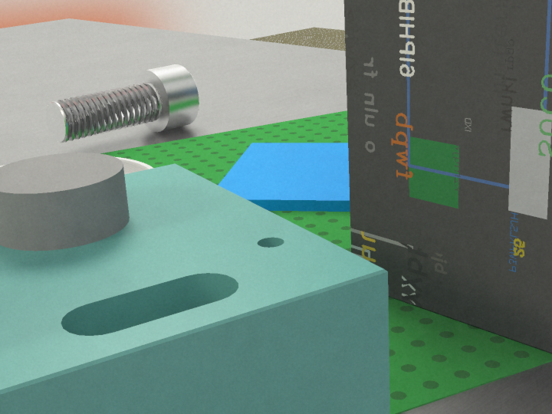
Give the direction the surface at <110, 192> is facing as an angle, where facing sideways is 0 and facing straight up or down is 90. about 0°
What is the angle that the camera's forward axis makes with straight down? about 71°
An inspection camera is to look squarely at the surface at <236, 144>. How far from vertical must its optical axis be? about 0°
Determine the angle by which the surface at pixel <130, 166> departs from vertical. about 26°
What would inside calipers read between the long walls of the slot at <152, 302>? about 0.014 m
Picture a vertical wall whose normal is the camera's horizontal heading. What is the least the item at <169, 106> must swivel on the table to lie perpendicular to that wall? about 50°
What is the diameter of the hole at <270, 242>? about 0.006 m
